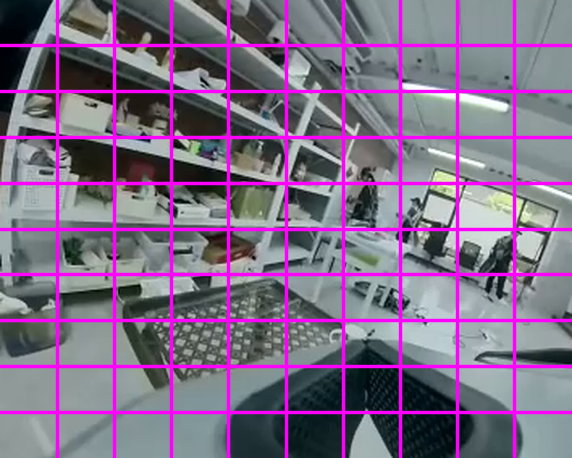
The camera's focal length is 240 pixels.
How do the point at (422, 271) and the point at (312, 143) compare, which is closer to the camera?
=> The nearer one is the point at (312, 143).
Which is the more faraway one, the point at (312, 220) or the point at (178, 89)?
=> The point at (312, 220) is further.
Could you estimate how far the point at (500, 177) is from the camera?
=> Estimated at 3.9 metres.
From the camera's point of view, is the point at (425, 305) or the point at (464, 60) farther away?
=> The point at (425, 305) is further away.
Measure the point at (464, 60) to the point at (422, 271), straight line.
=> Straight line: 4.0 metres.
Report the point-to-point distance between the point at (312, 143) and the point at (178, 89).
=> Close to 1.4 metres.
